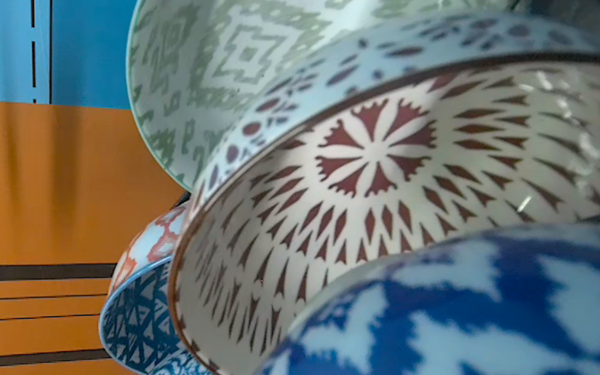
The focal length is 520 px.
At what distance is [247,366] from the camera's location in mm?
141

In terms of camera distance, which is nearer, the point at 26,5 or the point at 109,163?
the point at 26,5

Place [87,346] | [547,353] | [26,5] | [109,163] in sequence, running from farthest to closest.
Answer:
1. [87,346]
2. [109,163]
3. [26,5]
4. [547,353]

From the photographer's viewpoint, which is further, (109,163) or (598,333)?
(109,163)

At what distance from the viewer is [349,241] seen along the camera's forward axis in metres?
0.17

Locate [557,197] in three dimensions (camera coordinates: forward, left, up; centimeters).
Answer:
(15.0, -6.5, -0.3)

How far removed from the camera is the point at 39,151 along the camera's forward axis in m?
0.39

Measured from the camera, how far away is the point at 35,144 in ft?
1.27

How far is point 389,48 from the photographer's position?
0.297ft

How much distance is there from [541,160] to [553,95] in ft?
0.07

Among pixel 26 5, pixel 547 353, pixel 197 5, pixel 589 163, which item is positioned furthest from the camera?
pixel 26 5

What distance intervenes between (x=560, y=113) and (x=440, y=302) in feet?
0.29

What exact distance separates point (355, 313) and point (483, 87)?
86 millimetres

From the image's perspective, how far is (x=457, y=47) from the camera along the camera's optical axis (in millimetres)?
86

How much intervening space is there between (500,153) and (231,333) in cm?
8.6

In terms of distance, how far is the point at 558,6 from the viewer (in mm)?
175

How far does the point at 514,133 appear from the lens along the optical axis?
0.15 metres

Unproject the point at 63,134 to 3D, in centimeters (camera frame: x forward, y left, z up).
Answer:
(39.0, 18.9, 3.9)

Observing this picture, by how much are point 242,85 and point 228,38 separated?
0.02m

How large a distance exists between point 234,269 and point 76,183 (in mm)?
335

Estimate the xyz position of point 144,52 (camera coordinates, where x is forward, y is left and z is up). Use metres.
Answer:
(0.154, 0.048, 0.038)

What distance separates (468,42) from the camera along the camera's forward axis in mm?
87
